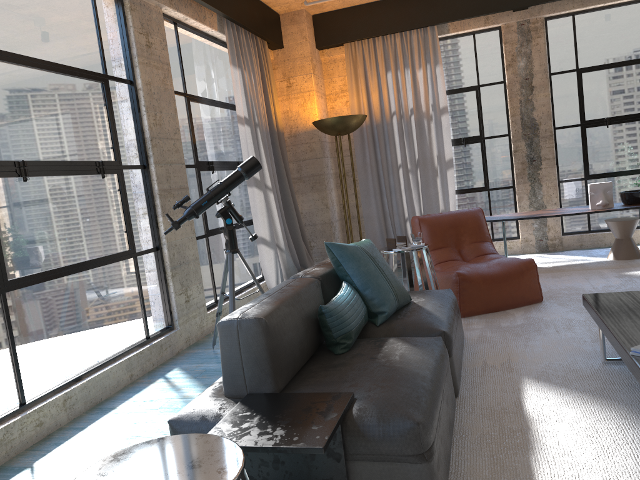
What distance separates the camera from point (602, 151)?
252 inches

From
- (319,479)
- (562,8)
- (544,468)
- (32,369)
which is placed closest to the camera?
(319,479)

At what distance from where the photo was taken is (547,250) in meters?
6.61

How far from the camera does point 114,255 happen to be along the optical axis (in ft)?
12.2

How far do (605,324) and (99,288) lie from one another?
9.62 feet

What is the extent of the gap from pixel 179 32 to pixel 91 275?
2466mm

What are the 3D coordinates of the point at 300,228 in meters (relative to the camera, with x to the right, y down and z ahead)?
(-0.22, -0.13, 6.42)

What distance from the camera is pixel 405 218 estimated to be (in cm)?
685

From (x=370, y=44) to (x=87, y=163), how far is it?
14.0 feet

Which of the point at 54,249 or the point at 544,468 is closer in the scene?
the point at 544,468

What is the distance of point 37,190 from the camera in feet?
10.3

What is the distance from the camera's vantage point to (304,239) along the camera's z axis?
6.43 m

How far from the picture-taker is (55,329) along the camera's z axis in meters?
3.18

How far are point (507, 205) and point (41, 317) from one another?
17.6ft

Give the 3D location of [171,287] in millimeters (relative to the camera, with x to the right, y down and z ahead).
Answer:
(-1143, 368, 4268)

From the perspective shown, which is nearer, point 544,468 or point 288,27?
point 544,468

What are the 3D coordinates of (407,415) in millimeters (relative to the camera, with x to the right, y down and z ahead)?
(286, 578, 1821)

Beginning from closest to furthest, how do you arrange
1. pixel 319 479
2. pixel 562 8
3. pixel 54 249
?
pixel 319 479 → pixel 54 249 → pixel 562 8

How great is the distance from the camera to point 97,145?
12.1 feet

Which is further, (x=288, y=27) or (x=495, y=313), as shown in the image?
(x=288, y=27)

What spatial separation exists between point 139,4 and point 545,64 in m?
4.51

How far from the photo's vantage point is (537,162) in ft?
21.4

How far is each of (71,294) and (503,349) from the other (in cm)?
263
